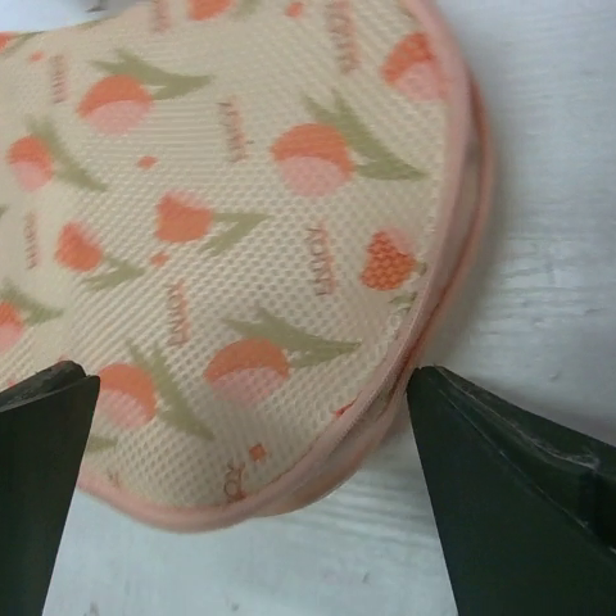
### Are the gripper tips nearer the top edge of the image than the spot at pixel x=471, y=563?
Yes.

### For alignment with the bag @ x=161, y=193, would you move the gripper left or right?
Left.

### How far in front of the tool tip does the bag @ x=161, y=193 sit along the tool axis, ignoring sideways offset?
75 mm.

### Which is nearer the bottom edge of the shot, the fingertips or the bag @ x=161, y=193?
The fingertips.

